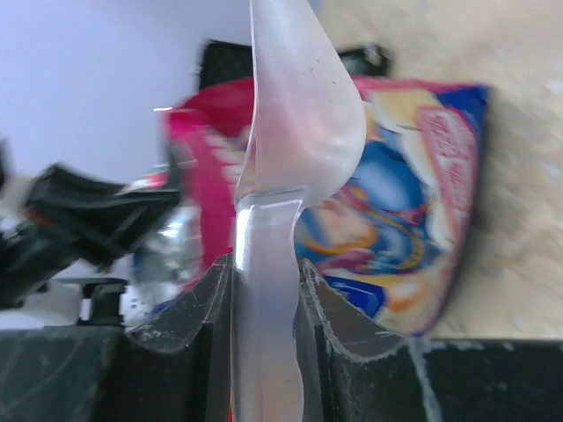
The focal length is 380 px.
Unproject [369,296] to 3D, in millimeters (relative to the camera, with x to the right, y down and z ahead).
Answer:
(69, 67, 299)

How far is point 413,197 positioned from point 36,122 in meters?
0.742

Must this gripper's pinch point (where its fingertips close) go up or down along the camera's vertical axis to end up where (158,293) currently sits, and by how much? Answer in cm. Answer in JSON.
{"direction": "down", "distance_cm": 5.0}

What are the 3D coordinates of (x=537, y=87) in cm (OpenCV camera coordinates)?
(22.2, -10.7, 33.7)

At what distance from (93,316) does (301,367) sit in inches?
23.93

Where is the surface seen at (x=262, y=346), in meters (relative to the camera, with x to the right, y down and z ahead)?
(-0.006, 0.040, 0.112)

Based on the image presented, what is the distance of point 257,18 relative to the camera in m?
0.124

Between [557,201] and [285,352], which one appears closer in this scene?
[285,352]

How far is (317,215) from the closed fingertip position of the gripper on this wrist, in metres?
0.130

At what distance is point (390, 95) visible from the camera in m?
0.329

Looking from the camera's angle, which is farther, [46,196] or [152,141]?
[152,141]

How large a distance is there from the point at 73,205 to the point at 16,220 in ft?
0.165

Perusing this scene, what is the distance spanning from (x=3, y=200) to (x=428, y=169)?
0.352m

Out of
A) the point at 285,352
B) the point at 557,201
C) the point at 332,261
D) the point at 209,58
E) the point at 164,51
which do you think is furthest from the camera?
the point at 164,51

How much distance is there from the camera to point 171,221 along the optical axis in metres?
0.370

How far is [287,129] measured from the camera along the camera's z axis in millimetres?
124

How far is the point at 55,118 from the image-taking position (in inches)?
29.09

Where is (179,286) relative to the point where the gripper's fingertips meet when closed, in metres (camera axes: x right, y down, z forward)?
(-0.087, 0.041, 0.201)

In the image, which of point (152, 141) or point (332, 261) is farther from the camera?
point (152, 141)

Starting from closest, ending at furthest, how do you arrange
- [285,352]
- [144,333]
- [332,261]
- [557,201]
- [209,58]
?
1. [144,333]
2. [285,352]
3. [332,261]
4. [557,201]
5. [209,58]

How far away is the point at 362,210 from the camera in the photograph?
0.289m

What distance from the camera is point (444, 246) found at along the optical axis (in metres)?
0.319

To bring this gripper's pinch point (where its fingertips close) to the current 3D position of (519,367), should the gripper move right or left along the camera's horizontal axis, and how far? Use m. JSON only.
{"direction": "right", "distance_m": 0.027}

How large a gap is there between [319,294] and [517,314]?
1.027 feet

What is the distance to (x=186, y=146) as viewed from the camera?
281 mm

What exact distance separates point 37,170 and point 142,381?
858mm

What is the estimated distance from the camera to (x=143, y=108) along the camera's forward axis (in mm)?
785
